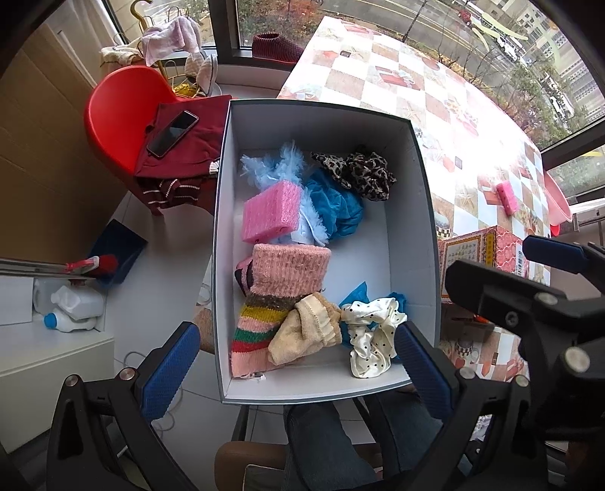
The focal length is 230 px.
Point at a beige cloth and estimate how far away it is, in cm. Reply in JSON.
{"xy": [309, 328], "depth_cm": 20.0}
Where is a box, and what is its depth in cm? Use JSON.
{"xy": [391, 251], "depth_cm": 28.4}
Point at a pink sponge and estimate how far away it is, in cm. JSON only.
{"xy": [269, 213], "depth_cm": 20.8}
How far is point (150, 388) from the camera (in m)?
0.060
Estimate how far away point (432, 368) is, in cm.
6.9
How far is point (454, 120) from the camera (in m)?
0.342
